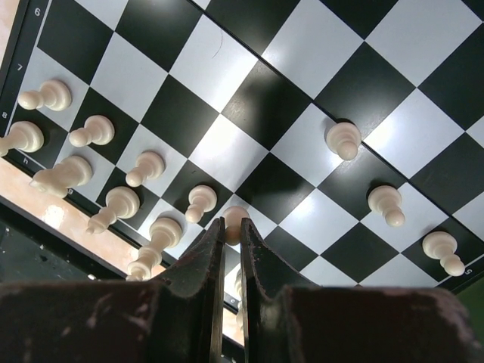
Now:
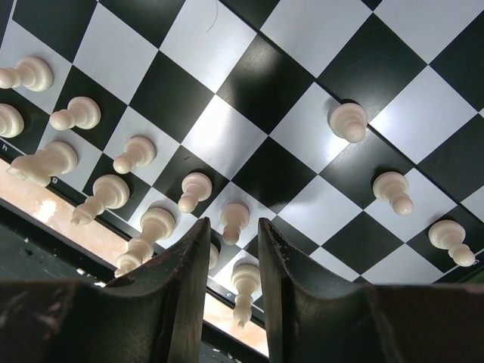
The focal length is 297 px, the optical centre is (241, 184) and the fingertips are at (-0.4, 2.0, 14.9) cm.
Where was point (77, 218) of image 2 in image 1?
[92, 227]
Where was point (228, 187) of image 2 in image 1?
[232, 199]
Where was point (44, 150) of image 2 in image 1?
[62, 164]
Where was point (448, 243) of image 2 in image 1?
[440, 253]
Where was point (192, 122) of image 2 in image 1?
[198, 138]
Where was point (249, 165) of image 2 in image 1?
[251, 179]
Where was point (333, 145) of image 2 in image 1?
[329, 161]
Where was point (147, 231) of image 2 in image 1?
[156, 240]
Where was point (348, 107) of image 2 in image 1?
[343, 126]
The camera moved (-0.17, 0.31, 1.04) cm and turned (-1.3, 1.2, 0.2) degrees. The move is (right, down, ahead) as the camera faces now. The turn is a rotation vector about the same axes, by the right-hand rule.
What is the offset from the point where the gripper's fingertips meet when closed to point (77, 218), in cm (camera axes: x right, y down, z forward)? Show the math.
Same point in image 1: (92, 227)
Lens distortion: small
Corrected for the turn = (92, 227) rotated by (1.3, -1.2, -0.2) degrees = (85, 221)
Shift in x = 85 − 77 = 8 px, too small to triangulate
Estimated depth ≈ 13.6 cm
Right of the camera = (x − centre x) × depth ÷ focal length = (77 − 241) × 13.6 ÷ 297 = -7.5 cm
Down from the camera = (y − centre y) × depth ÷ focal length = (218 − 184) × 13.6 ÷ 297 = 1.6 cm
From the fingertips = (right, down, depth) − fingertips = (-7.5, 1.6, 13.6) − (-0.4, 2.0, 14.9) = (-7.1, -0.4, -1.3) cm
Between the fingers? no
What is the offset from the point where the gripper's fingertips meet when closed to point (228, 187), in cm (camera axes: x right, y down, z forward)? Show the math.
Same point in image 1: (232, 199)
Lens distortion: small
Corrected for the turn = (232, 199) rotated by (1.3, -1.2, -0.2) degrees = (226, 192)
Shift in y = 192 − 187 = 5 px, too small to triangulate
Estimated depth ≈ 15.8 cm
Right of the camera = (x − centre x) × depth ÷ focal length = (228 − 241) × 15.8 ÷ 297 = -0.7 cm
Down from the camera = (y − centre y) × depth ÷ focal length = (187 − 184) × 15.8 ÷ 297 = 0.2 cm
From the fingertips = (right, down, depth) − fingertips = (-0.7, 0.2, 15.8) − (-0.4, 2.0, 14.9) = (-0.3, -1.8, 0.9) cm
Between the fingers? no
